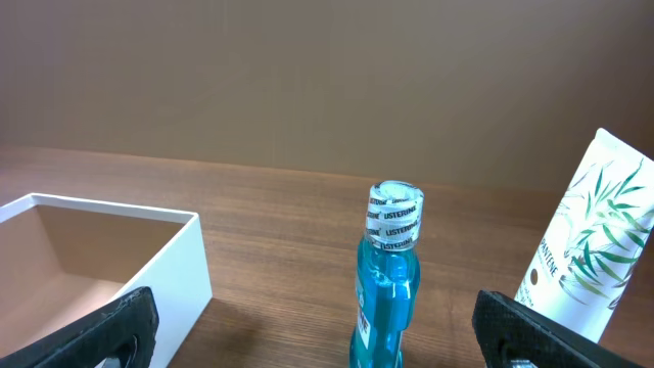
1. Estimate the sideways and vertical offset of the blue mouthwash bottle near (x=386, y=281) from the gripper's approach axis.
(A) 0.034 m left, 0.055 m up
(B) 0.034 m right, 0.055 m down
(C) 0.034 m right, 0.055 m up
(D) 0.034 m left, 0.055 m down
B
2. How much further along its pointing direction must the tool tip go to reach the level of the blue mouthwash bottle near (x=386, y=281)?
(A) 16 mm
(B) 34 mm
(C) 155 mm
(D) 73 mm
D
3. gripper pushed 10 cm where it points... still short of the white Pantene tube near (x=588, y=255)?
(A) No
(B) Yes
A
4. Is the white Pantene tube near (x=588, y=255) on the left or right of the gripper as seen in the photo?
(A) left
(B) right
B
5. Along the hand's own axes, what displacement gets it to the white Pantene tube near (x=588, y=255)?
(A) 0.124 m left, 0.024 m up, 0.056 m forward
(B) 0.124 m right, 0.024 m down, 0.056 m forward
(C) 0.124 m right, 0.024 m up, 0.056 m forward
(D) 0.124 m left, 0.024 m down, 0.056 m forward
B
